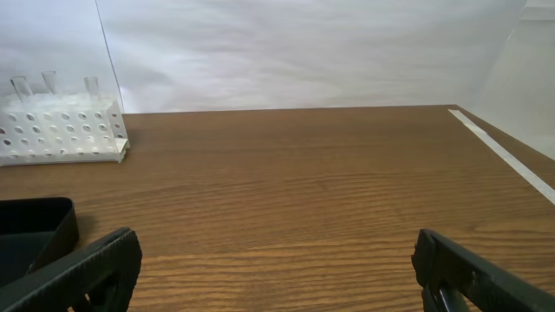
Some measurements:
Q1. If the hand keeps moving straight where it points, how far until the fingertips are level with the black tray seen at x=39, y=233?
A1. 0.129 m

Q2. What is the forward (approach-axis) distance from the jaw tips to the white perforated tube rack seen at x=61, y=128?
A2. 0.277 m

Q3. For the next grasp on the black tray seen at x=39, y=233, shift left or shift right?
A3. left

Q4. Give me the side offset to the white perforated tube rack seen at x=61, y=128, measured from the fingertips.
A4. 0.334 m left

